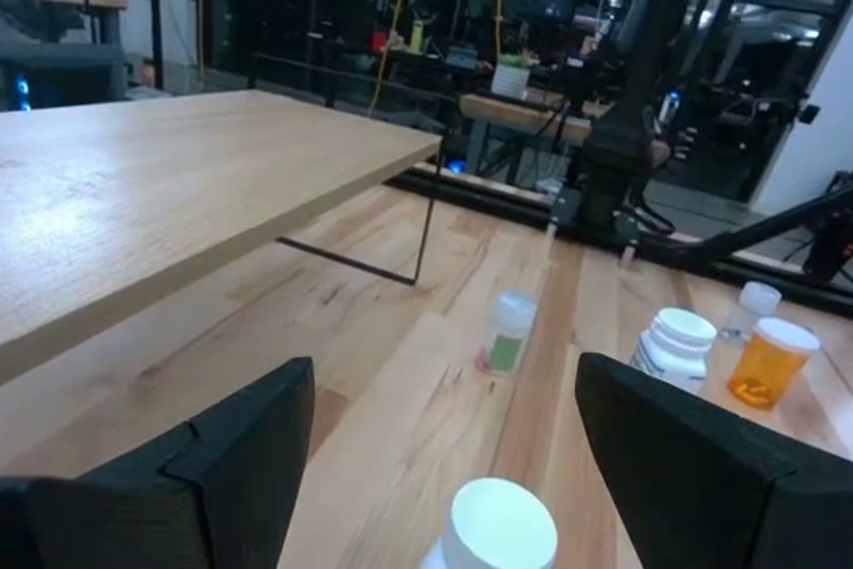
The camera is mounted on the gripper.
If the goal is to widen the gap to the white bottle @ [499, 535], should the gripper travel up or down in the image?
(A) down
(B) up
B
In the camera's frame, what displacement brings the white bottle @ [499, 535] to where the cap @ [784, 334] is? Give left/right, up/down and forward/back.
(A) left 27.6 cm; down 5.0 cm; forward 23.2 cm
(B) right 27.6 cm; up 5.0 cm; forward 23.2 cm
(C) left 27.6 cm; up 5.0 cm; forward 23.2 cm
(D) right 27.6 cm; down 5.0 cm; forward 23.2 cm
B
